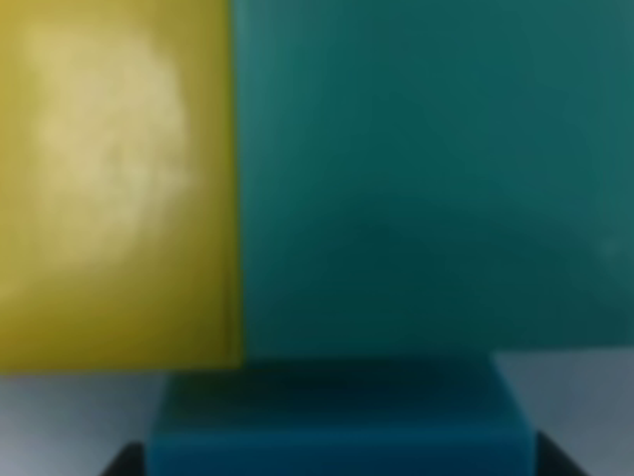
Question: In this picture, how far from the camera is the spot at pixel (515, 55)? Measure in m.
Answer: Its depth is about 0.096 metres.

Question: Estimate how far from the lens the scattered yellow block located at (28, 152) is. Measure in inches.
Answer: I'd estimate 3.9 inches.

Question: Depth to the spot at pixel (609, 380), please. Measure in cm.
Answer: It's about 13.4 centimetres away.

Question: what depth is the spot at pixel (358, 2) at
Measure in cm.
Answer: Roughly 9.4 centimetres.

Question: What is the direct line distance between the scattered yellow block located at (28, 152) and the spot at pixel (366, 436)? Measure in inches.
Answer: It comes to 1.9 inches.

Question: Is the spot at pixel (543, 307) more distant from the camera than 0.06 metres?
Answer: yep

